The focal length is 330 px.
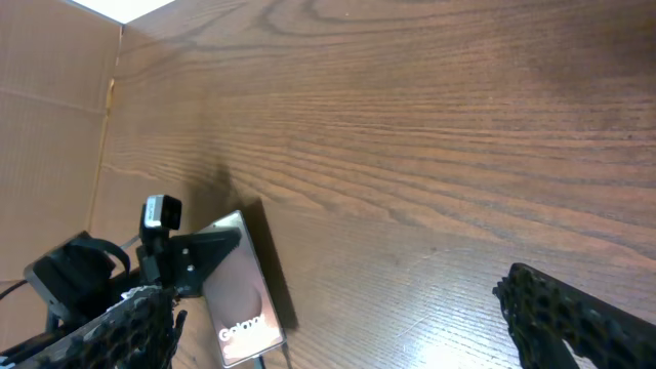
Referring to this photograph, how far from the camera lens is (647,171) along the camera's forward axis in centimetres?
21.7

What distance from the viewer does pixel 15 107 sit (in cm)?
65.9

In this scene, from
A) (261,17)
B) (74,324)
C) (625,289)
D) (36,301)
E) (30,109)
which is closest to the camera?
(625,289)

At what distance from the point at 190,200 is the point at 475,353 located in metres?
0.446

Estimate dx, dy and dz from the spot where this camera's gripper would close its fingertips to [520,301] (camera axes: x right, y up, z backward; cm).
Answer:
(4.9, 0.5, 1.2)

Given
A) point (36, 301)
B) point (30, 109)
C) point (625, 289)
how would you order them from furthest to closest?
point (36, 301) → point (30, 109) → point (625, 289)

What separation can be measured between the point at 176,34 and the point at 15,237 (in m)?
0.540

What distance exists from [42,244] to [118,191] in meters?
0.213

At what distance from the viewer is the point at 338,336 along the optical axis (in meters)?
0.344

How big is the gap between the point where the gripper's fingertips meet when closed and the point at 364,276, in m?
0.248

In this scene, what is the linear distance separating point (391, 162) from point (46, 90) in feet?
2.501

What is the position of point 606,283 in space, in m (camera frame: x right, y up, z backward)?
(0.191, -0.068, -0.223)

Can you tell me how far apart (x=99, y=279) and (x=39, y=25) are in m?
0.612

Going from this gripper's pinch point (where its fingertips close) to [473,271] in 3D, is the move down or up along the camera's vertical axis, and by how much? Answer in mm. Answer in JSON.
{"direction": "down", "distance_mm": 38}

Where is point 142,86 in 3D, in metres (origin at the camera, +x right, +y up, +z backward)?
(-0.376, 0.199, -0.682)

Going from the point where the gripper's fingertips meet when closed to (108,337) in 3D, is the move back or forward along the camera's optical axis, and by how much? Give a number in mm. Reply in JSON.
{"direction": "back", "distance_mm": 28}

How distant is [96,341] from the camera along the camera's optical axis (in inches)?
2.56

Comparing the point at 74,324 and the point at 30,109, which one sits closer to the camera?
the point at 74,324

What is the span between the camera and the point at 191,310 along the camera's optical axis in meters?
0.505

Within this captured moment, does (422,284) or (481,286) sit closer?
(481,286)

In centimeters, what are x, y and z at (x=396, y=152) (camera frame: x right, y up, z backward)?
(7.0, 3.0, -32.6)

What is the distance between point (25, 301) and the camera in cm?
71.1

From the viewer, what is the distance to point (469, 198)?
0.281 m

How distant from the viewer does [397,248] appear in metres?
0.315

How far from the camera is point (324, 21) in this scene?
401 mm

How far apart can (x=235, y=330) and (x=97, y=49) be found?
72.4cm
